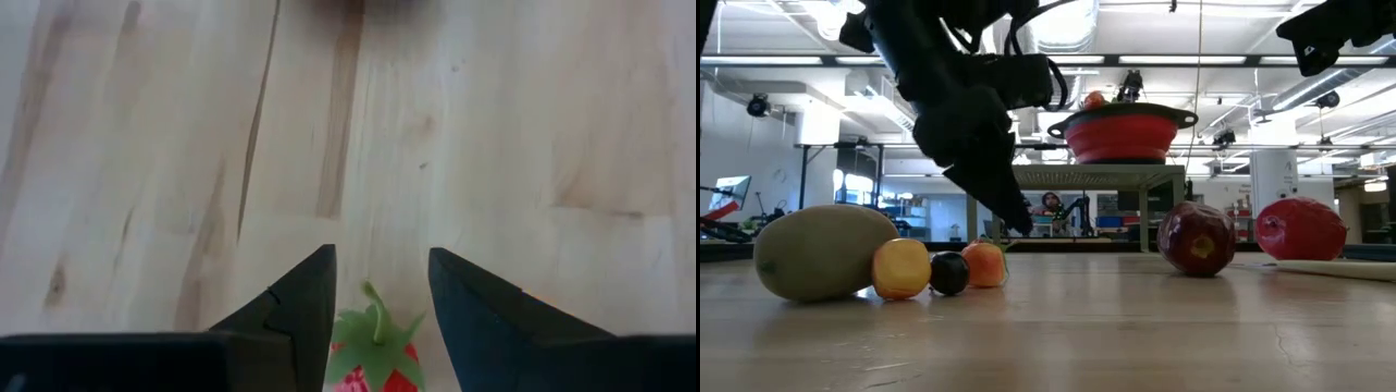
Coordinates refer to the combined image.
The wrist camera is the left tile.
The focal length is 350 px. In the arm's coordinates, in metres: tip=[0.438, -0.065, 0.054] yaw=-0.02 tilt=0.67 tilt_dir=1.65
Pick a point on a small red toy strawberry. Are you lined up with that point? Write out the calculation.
Small red toy strawberry: at (373, 365)
Where the gripper would land if lowered vertically: (383, 273)
Gap right in the picture ≈ -0.004 m
Gap up in the picture ≈ -0.031 m
Picture right, in the arm's axes = (cos(yaw), sin(yaw)) = (cos(-0.02), sin(-0.02)) = (1.000, -0.020)
Picture up, in the arm's axes = (-sin(yaw), cos(yaw)) = (0.020, 1.000)
Move = gap right * picture right + gap up * picture up = -0.004 * (1.000, -0.020) + (-0.031) * (0.020, 1.000) = (-0.005, -0.031) m
Goal = tip + move = (0.438, -0.065) + (-0.005, -0.031) = (0.433, -0.096) m
Length of the move = sqrt((-0.005)^2 + (-0.031)^2) = 0.031 m
Lined up (within 0.02 m)? 0.031 >= 0.02, so no
